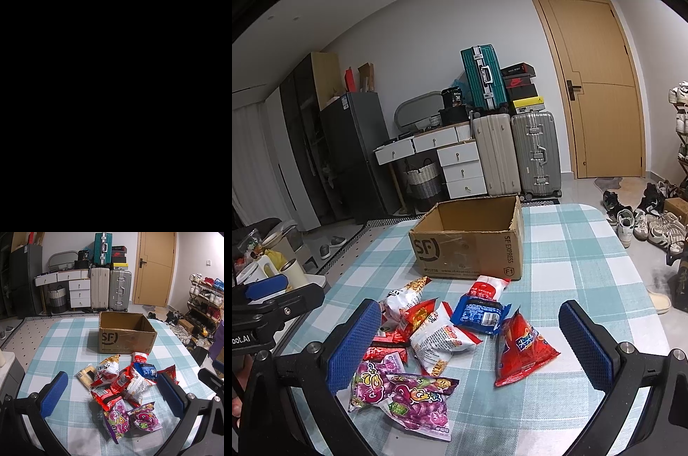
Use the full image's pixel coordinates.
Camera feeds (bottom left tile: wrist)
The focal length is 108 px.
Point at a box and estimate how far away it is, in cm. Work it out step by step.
Pixel: (126, 335)
Opposite edges: (98, 332), (157, 334)
Size in pixels = √((157 − 98)² + (334 − 332)²) = 59 px
Actual size ≈ 20.0 cm
Distance = focal length × actual size ÷ size in pixels = 108 × 20.0 ÷ 59 = 36.6 cm
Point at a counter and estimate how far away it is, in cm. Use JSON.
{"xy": [63, 344], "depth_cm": 43.1}
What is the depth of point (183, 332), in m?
1.284
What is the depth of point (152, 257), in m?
1.660
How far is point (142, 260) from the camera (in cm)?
169.9
